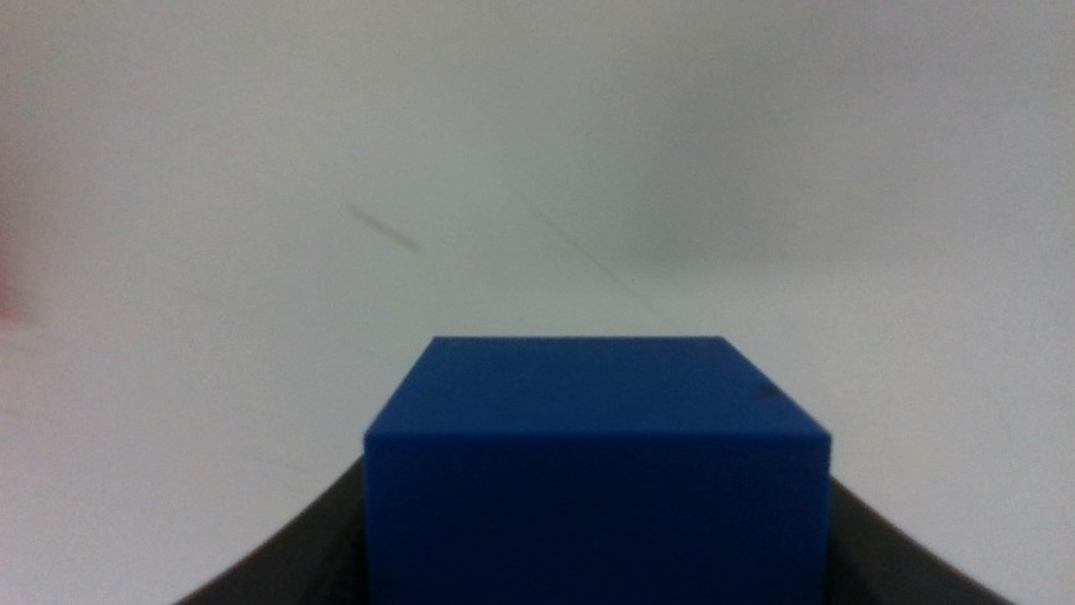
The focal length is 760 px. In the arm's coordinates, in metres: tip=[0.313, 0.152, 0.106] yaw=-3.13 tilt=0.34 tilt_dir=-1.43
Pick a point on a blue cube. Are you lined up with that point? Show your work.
Blue cube: pixel (598, 468)
Spot straight below the gripper: (580, 503)
Offset right in the picture: about 0.002 m
Offset up in the picture: about 0.011 m
Picture right, in the arm's axes = (cos(yaw), sin(yaw)) = (cos(-3.13), sin(-3.13)) = (-1.000, -0.012)
Picture up, in the arm's axes = (-sin(yaw), cos(yaw)) = (0.012, -1.000)
Move = offset right * picture right + offset up * picture up = 0.002 * (-1.000, -0.012) + 0.011 * (0.012, -1.000) = (-0.002, -0.011) m
New position = tip + move = (0.313, 0.152) + (-0.002, -0.011) = (0.311, 0.141) m
Distance to move = sqrt((-0.002)^2 + (-0.011)^2) = 0.011 m
Lined up (within 0.02 m)? 0.011 < 0.02, so yes
